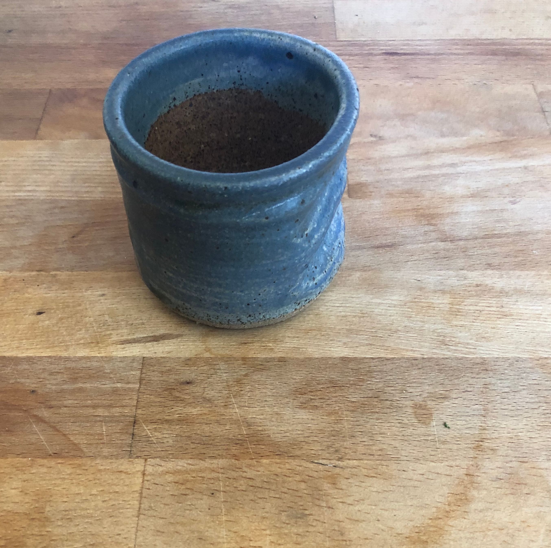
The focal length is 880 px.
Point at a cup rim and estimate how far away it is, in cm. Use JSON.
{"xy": [242, 177], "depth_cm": 27.2}
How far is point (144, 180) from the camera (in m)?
0.28
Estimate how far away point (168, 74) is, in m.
0.32
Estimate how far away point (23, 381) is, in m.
0.32
